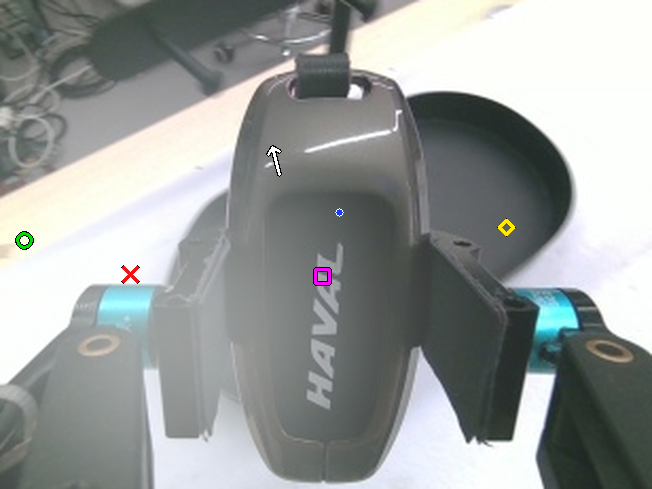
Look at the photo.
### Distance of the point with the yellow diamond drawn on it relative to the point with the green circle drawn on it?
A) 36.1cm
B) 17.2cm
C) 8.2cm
A

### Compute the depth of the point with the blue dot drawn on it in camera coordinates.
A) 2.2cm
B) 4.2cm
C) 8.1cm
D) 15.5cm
C

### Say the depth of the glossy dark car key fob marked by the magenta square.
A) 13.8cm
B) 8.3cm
B

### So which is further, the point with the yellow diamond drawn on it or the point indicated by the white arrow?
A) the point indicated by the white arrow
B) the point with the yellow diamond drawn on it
B

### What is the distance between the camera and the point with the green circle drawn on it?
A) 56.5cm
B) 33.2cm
B

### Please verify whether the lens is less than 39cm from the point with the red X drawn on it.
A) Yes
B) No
A

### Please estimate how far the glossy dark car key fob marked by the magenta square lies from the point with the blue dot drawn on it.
1.2cm

